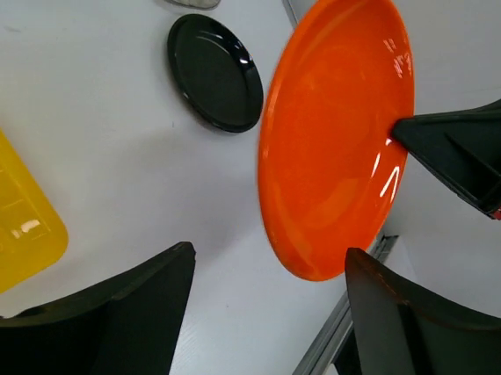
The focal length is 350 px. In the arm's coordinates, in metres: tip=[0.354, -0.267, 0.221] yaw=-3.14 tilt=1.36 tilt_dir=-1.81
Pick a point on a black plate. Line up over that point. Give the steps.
Black plate: pixel (215, 74)
Where the gripper would land: (80, 293)
Error right in the picture ≈ 0.097 m
Error up in the picture ≈ 0.285 m
Picture right, in the arm's axes = (cos(yaw), sin(yaw)) = (cos(-3.14), sin(-3.14)) = (-1.000, -0.002)
Picture up, in the arm's axes = (-sin(yaw), cos(yaw)) = (0.002, -1.000)
Move = error right × picture right + error up × picture up = 0.097 × (-1.000, -0.002) + 0.285 × (0.002, -1.000) = (-0.096, -0.285) m
Target = tip + move = (0.354, -0.267) + (-0.096, -0.285) = (0.258, -0.552) m
Length of the move = √((-0.096)² + (-0.285)²) = 0.301 m
Lined up before the move (within 0.02 m)? 0.301 ≥ 0.02, so no
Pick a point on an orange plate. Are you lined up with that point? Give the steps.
Orange plate: pixel (330, 166)
Where the gripper would land: (80, 293)
Error right in the picture ≈ 0.046 m
Error up in the picture ≈ 0.060 m
Picture right, in the arm's axes = (cos(yaw), sin(yaw)) = (cos(-3.14), sin(-3.14)) = (-1.000, -0.002)
Picture up, in the arm's axes = (-sin(yaw), cos(yaw)) = (0.002, -1.000)
Move = error right × picture right + error up × picture up = 0.046 × (-1.000, -0.002) + 0.060 × (0.002, -1.000) = (-0.046, -0.060) m
Target = tip + move = (0.354, -0.267) + (-0.046, -0.060) = (0.308, -0.327) m
Length of the move = √((-0.046)² + (-0.060)²) = 0.076 m
Lined up (within 0.02 m)? 0.076 ≥ 0.02, so no
